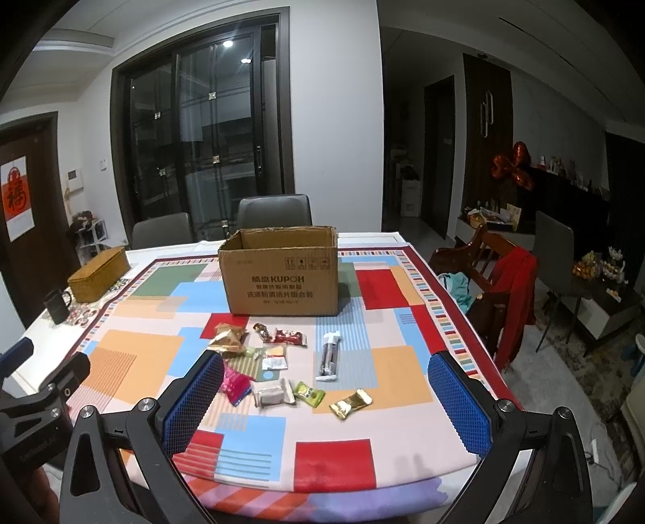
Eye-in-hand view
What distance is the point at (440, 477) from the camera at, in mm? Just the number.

203

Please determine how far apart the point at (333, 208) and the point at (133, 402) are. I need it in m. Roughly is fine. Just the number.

1.53

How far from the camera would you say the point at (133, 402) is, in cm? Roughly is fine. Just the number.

29

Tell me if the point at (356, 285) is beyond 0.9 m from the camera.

no

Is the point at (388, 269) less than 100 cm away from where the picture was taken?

yes

